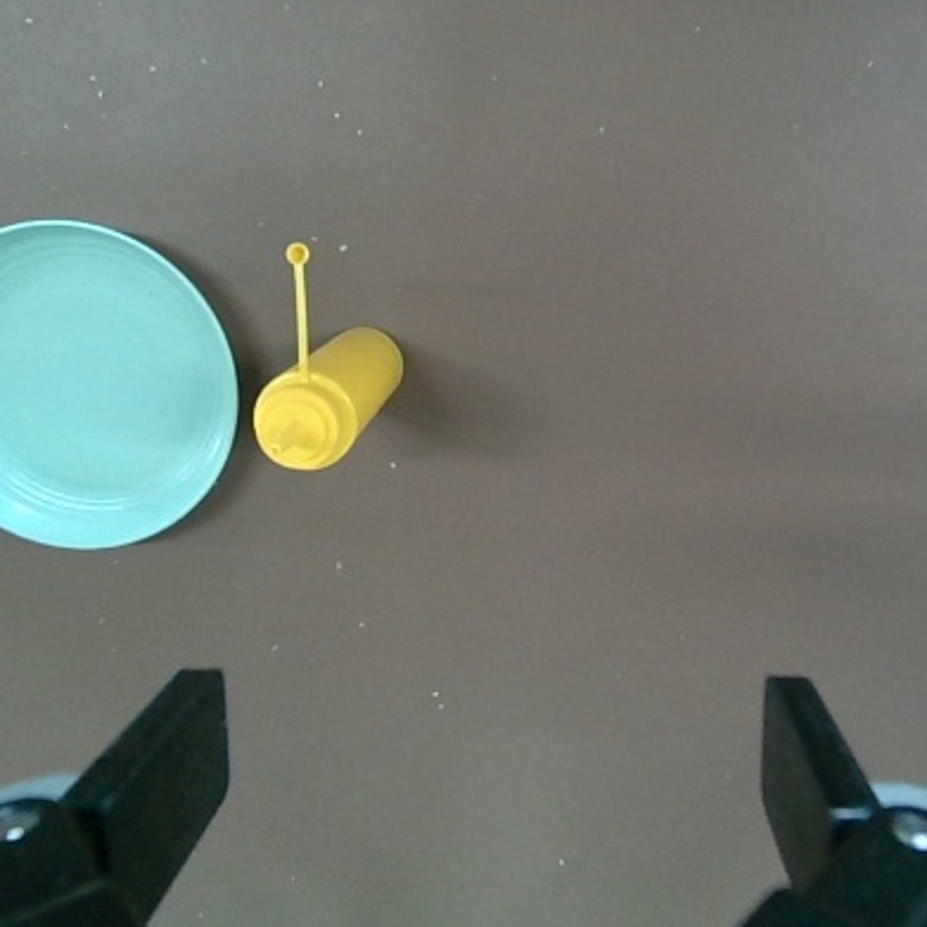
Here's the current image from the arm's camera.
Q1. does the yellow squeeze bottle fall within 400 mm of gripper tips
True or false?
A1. True

